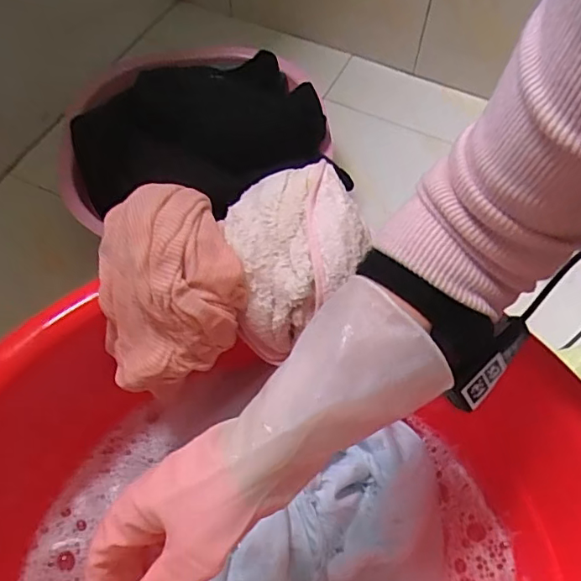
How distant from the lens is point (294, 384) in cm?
31.5

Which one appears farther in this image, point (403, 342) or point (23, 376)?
point (23, 376)

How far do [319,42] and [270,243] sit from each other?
61.5 cm

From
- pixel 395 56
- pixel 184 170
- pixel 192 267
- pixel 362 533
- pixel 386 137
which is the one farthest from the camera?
pixel 395 56

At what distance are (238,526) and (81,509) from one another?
258 mm

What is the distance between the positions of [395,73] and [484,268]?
659mm

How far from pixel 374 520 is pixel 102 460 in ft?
0.856

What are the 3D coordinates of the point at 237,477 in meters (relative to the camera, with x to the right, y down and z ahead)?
(-0.029, 0.102, 0.293)

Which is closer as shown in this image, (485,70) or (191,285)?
(191,285)

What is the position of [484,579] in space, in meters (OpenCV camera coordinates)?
(0.173, 0.257, 0.478)

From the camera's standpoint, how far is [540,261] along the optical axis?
316mm

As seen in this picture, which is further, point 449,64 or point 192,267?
point 449,64

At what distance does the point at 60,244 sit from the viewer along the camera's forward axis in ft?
2.631

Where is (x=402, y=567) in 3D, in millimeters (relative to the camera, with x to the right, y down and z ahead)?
(98, 243, 472)

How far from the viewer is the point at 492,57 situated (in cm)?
91.4

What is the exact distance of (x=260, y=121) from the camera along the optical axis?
0.627m

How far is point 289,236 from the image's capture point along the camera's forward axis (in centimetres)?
43.8

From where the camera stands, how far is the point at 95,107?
0.607m

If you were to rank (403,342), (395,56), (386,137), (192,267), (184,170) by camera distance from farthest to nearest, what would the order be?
(395,56), (386,137), (184,170), (192,267), (403,342)

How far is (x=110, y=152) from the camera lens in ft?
1.959

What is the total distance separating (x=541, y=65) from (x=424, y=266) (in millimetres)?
123

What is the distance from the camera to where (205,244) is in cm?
41.0

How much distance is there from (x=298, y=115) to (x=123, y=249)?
31.2 cm
